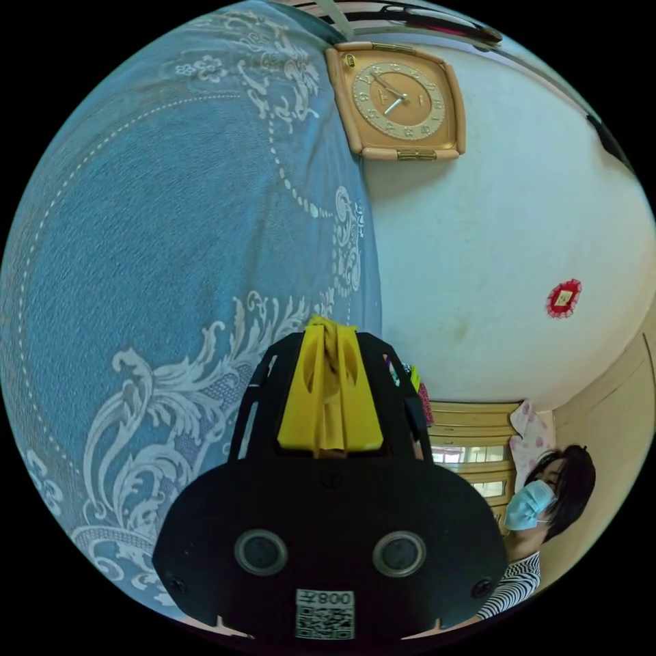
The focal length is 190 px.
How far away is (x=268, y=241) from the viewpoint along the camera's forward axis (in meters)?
0.239

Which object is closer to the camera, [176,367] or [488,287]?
[176,367]

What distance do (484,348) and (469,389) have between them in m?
1.049

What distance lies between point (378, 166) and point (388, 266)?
25.62 inches

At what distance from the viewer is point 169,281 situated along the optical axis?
12.1 centimetres

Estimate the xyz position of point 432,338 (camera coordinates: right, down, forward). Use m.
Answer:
(0.968, 0.054, 1.684)

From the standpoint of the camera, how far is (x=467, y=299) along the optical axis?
1238 mm

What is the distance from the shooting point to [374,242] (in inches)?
39.95

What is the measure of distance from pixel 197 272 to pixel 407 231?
1.172 meters

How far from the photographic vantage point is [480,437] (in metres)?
2.133

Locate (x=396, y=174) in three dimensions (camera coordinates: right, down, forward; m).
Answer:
(0.342, -0.822, 0.761)

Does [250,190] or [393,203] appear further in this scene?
[393,203]

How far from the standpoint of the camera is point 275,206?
0.238 m

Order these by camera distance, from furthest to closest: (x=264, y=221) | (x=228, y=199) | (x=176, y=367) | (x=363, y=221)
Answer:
(x=363, y=221) > (x=264, y=221) > (x=228, y=199) > (x=176, y=367)

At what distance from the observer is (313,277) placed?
1.240 ft

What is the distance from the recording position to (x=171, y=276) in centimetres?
12.2

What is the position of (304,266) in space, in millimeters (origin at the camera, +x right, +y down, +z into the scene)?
(-49, -124, 343)

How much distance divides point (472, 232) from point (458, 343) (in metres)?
1.114

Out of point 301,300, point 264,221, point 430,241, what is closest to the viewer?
point 264,221

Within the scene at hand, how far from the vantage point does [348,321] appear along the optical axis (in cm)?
64.4

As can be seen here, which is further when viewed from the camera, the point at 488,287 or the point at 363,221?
the point at 488,287

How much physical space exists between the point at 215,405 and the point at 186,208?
0.195m

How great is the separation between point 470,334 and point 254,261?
1887 mm
